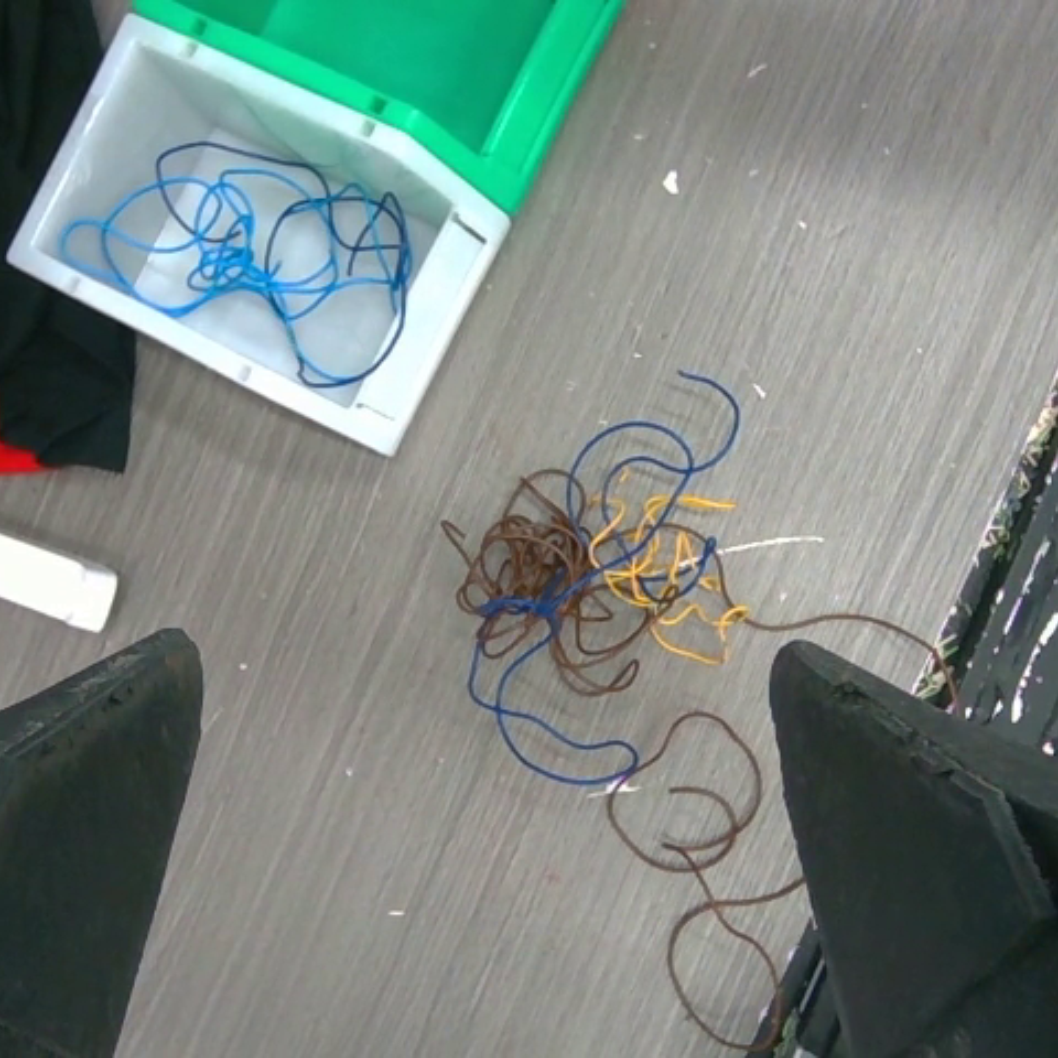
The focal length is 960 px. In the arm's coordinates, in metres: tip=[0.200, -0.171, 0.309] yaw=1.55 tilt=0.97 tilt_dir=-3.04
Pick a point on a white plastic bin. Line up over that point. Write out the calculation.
White plastic bin: at (177, 93)
Going straight down, the gripper lands at: (606, 627)
Gap right in the picture ≈ -0.190 m
Gap up in the picture ≈ 0.244 m
Picture right, in the arm's axes = (cos(yaw), sin(yaw)) = (cos(1.55), sin(1.55)) = (0.021, 1.000)
Picture up, in the arm's axes = (-sin(yaw), cos(yaw)) = (-1.000, 0.021)
Move = gap right × picture right + gap up × picture up = -0.190 × (0.021, 1.000) + 0.244 × (-1.000, 0.021) = (-0.248, -0.185) m
Target = tip + move = (0.200, -0.171) + (-0.248, -0.185) = (-0.048, -0.356) m
Length of the move = √((-0.248)² + (-0.185)²) = 0.309 m
Already lined up (within 0.02 m)? 0.309 ≥ 0.02, so no
